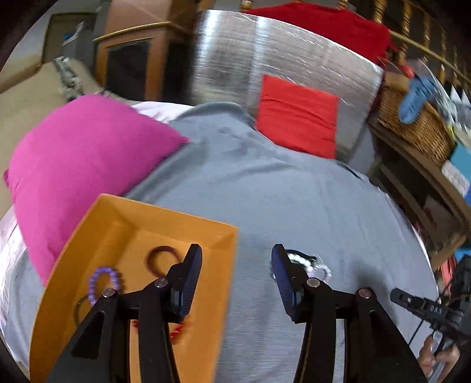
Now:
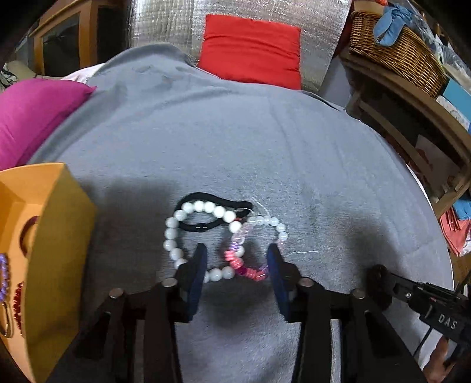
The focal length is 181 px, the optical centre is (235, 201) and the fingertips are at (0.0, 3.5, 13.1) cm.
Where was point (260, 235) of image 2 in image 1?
[318, 274]
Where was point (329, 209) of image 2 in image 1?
[351, 262]
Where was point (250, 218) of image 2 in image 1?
[316, 265]
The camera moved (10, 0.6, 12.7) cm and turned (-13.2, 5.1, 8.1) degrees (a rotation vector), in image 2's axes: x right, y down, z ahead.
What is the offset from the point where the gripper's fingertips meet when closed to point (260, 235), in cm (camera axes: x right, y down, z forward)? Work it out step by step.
Match in image 1: (318, 274)
Lens distortion: too large to triangulate
Depth by eye ≈ 14.7 cm
Right of the camera = (x - centre x) * depth / focal length = (260 - 235) * 14.7 / 181 = 2.0 cm
Down from the camera = (y - centre y) * depth / focal length = (235 - 201) * 14.7 / 181 = 2.8 cm
From the fingertips = (right, down, depth) - fingertips = (2.0, 2.8, 14.7) - (0.0, 3.5, 13.1) = (2.0, -0.7, 1.6) cm
Between the fingers? no
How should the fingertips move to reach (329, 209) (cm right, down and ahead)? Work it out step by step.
Match in image 1: (351, 262)
Lens distortion: too large to triangulate
Depth by eye ≈ 17.4 cm
Right of the camera ≈ 10.0 cm
Down from the camera ≈ 0.9 cm
From the fingertips = (right, down, depth) - fingertips = (10.0, 0.9, 17.4) - (0.0, 3.5, 13.1) = (10.0, -2.6, 4.3) cm
Between the fingers? no
